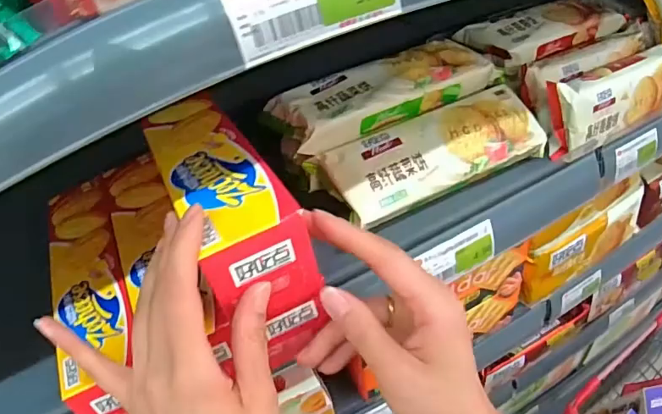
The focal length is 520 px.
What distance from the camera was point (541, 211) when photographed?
0.45m

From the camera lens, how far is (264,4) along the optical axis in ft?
0.68

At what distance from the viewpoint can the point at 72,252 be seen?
35.2cm

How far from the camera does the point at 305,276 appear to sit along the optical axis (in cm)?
27.3

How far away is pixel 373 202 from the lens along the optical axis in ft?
1.27

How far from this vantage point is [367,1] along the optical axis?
0.23 metres

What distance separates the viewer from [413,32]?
0.68 metres

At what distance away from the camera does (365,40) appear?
2.129ft

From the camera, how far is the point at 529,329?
63.3 cm
